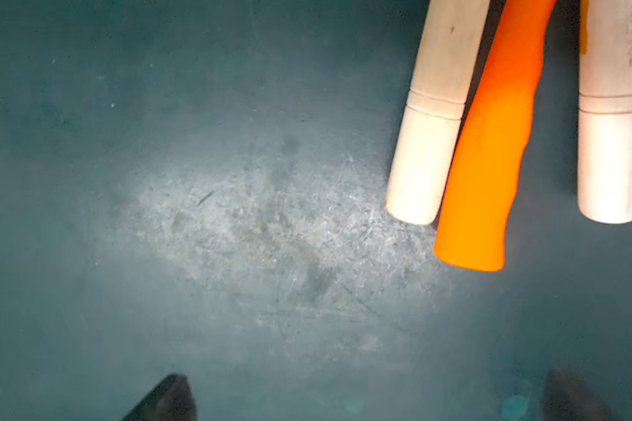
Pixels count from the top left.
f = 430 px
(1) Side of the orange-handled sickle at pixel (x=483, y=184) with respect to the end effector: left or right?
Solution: Right for the orange-handled sickle at pixel (x=483, y=184).
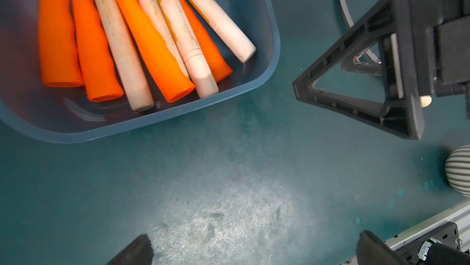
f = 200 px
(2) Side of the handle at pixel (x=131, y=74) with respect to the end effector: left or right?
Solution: Left for the handle at pixel (x=131, y=74).
